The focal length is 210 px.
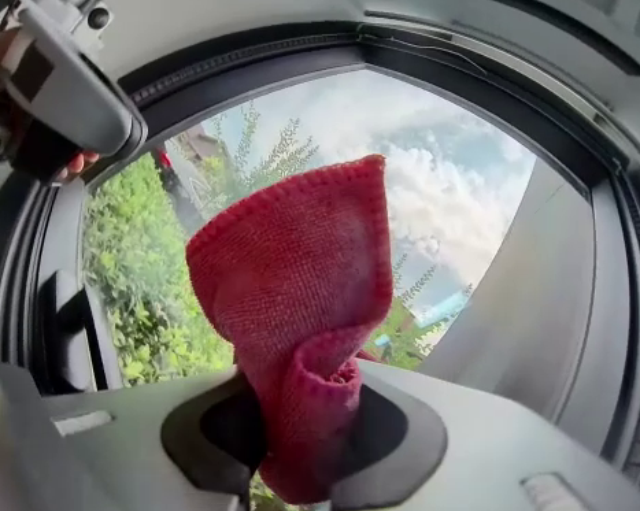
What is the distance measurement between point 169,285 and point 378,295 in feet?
2.70

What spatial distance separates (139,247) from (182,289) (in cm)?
25.4

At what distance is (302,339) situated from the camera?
0.221 feet

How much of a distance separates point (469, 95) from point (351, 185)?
0.55 metres

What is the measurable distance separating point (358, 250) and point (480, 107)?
55.6 centimetres

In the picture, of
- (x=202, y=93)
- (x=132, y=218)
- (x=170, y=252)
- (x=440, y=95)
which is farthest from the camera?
(x=170, y=252)

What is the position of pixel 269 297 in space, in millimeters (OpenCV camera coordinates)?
(-17, 14, 67)

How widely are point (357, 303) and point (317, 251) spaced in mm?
23

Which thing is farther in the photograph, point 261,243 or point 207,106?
point 207,106

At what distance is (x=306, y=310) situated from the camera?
0.07 meters

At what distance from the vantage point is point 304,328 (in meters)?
0.07

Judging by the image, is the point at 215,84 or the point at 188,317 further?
the point at 188,317

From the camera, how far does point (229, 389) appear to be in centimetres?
6.6

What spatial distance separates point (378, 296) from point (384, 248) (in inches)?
0.69

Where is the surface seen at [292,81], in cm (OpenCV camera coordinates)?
(-6.2, -41.2, 40.4)

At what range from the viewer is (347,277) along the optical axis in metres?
0.07

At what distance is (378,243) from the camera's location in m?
0.07

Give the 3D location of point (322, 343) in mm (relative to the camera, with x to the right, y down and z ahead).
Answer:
(1, 29, 66)

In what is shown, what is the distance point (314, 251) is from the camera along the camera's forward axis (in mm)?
68

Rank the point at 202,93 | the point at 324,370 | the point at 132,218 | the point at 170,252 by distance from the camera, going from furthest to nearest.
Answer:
the point at 170,252 > the point at 132,218 > the point at 202,93 > the point at 324,370

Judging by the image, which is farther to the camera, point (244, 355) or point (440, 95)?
point (440, 95)

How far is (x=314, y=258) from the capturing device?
68mm

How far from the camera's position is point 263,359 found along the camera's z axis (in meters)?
0.07
